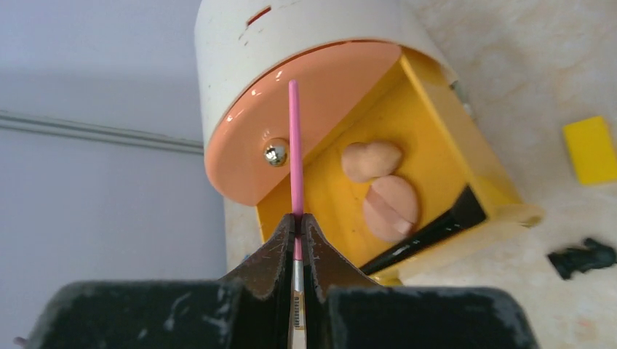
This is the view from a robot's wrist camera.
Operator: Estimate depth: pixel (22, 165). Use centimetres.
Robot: ~64.0 centimetres.
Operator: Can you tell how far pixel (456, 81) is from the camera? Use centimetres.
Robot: ~25.8 centimetres.
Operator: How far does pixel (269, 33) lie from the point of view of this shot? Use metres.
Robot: ~0.213 metres.
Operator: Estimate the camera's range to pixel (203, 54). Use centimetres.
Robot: ~28.9 centimetres.
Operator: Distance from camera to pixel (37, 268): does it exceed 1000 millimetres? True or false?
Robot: False.
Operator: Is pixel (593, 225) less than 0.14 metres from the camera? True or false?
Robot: False.
